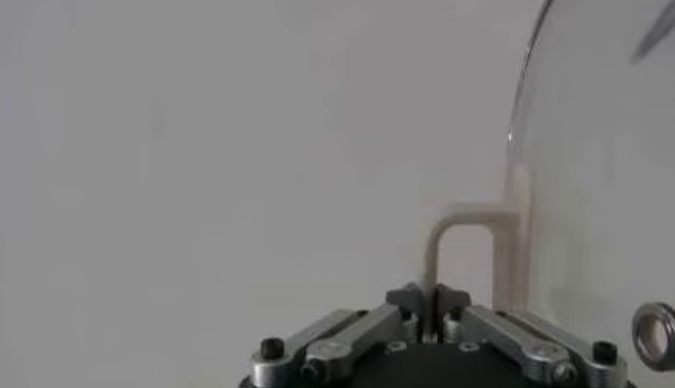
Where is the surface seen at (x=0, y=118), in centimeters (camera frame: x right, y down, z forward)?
(-35.7, -8.1, 58.0)

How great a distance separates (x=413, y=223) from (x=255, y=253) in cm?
17.4

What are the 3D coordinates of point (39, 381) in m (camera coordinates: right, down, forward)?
(-0.328, 0.207, 0.605)

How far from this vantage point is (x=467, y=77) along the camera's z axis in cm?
51.5

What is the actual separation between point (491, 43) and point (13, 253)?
0.566 metres

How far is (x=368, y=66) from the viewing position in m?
0.530

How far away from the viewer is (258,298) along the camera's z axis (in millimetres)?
568

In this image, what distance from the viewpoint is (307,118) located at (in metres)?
0.543

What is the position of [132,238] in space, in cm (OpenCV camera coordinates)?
(-21.9, 4.8, 57.8)

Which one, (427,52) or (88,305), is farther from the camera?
(88,305)

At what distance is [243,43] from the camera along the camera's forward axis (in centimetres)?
54.5

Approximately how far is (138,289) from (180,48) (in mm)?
264

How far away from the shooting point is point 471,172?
1.710 feet

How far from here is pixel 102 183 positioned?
576 mm

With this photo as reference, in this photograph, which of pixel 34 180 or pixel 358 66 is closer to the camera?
pixel 358 66

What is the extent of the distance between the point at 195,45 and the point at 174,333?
314 mm

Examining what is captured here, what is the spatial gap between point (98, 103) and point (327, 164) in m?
0.253

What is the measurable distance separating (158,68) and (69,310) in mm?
284

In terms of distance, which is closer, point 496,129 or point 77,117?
point 496,129

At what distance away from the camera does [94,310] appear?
59.0 centimetres

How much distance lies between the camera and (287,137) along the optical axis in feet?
1.797
